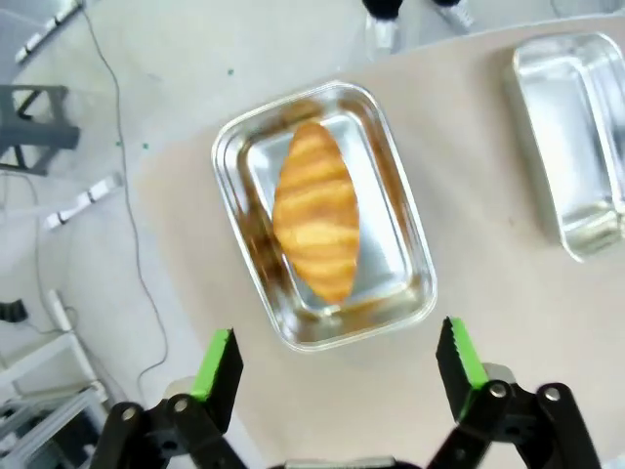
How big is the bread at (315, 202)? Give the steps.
Real size ~ 13.2 cm
Endpoints: (315, 123), (315, 293)
Size in the image = 293 - 123 = 170 px
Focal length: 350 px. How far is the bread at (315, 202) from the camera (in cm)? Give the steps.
Distance = focal length * real size / size in the image = 350 * 13.2 / 170 = 27.2 cm
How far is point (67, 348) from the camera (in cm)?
141.0
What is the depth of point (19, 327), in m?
1.493
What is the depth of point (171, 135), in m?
1.226
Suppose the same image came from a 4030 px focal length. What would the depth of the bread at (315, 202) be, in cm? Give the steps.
Distance = focal length * real size / size in the image = 4030 * 13.2 / 170 = 312.9 cm
